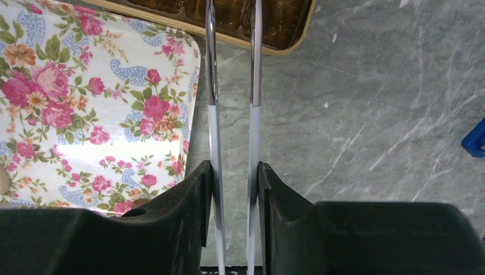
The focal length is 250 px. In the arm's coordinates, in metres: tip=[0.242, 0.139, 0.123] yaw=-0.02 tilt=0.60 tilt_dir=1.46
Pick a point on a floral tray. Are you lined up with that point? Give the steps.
Floral tray: pixel (100, 68)
Spot straight below the gripper: (235, 123)
Offset right in the picture ≈ -0.124 m
Offset up in the picture ≈ 0.057 m
Picture right, in the arm's axes = (cos(yaw), sin(yaw)) = (cos(-0.02), sin(-0.02)) = (1.000, -0.020)
Picture up, in the arm's axes = (-sin(yaw), cos(yaw)) = (0.020, 1.000)
Move = offset right · picture right + offset up · picture up = -0.124 · (1.000, -0.020) + 0.057 · (0.020, 1.000) = (-0.123, 0.059) m
Target = tip + move = (0.242, 0.139) + (-0.123, 0.059) = (0.119, 0.198) m
Distance to move = √((-0.123)² + 0.059²) = 0.136 m
Lined up (within 0.02 m)? 0.136 ≥ 0.02, so no
